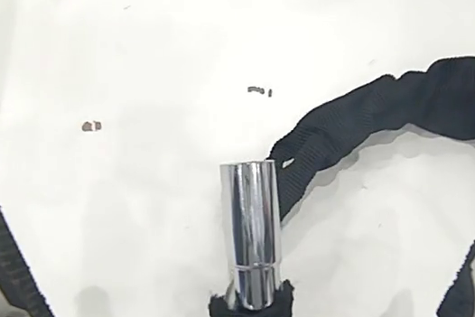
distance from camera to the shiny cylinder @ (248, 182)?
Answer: Somewhere near 12.2 cm.
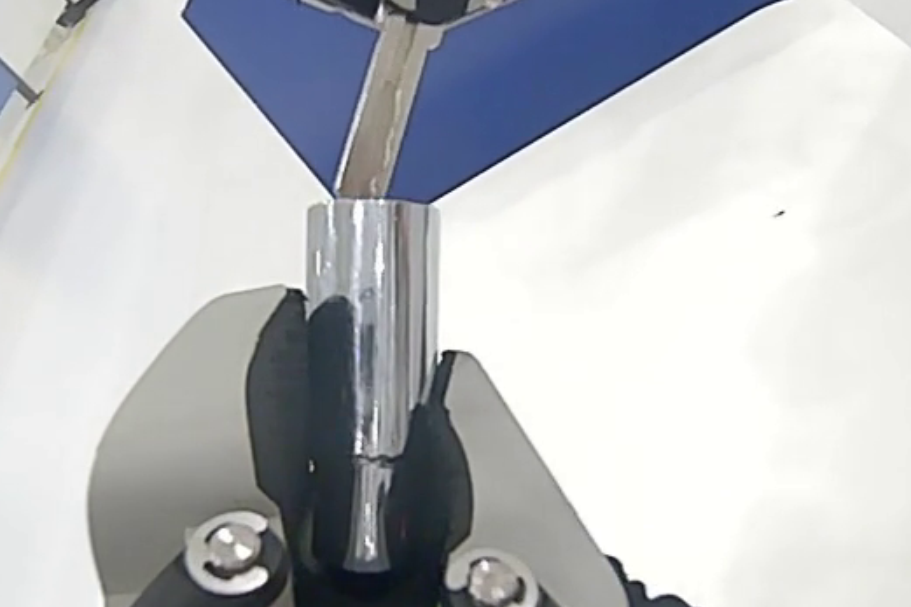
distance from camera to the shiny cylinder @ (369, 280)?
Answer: Somewhere near 11.3 cm.
